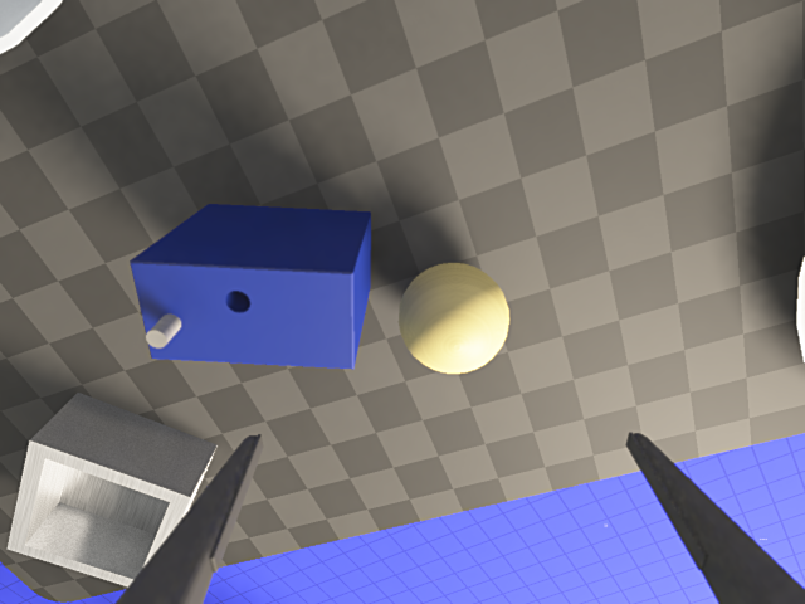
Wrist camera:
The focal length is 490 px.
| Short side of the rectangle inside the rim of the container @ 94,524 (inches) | 2 |
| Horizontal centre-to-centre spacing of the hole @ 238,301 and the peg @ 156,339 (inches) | 1 |
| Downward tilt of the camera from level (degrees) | 63 |
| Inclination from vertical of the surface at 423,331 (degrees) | 54 |
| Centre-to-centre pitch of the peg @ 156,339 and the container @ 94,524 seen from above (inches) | 6 |
